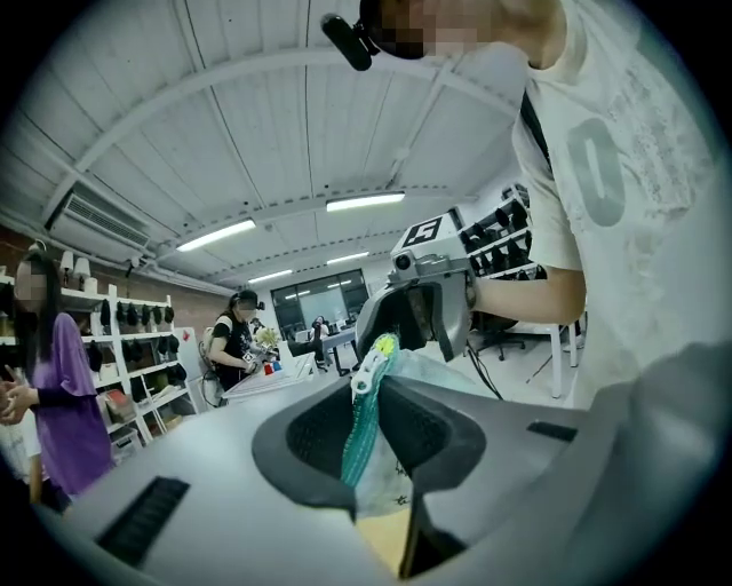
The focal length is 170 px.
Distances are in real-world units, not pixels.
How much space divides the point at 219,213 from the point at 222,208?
0.12 metres

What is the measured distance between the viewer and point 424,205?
3.59 m

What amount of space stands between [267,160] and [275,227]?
1.48 metres

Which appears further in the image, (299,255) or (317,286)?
(317,286)

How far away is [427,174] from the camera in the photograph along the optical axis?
252.1 centimetres

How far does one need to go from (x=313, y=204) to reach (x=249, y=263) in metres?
2.65

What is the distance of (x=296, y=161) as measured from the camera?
1680 mm

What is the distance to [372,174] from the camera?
7.529ft

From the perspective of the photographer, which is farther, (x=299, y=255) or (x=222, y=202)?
(x=299, y=255)

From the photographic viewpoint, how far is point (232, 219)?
2164 millimetres

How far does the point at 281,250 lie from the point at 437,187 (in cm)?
370.5

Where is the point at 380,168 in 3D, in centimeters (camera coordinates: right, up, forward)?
(23.1, 178.8, 219.8)

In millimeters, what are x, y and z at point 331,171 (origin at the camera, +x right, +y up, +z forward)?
(-443, 1609, 2009)

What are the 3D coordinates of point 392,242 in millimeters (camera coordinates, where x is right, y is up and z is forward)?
(881, 1536, 5189)

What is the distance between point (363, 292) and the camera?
5.49 metres

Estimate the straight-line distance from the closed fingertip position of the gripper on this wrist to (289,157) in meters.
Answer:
2.33

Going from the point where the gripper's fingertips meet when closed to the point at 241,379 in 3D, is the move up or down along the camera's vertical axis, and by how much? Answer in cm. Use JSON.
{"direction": "down", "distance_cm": 69.2}

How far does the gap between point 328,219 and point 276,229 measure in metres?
1.03

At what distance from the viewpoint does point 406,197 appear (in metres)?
2.88

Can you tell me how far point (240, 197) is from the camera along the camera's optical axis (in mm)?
1860

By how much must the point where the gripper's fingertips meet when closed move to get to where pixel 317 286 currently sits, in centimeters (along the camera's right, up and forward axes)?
(-144.1, 20.2, 504.4)

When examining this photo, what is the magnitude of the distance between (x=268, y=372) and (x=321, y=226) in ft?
9.74

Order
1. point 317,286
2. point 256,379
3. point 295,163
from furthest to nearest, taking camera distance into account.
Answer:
point 317,286, point 295,163, point 256,379

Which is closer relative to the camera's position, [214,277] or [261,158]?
[261,158]

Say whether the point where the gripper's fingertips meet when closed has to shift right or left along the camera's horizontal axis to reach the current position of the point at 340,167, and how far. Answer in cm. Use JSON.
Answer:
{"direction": "left", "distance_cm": 32.7}

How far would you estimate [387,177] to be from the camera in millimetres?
2451

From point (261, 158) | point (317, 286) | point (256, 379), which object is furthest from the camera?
point (317, 286)
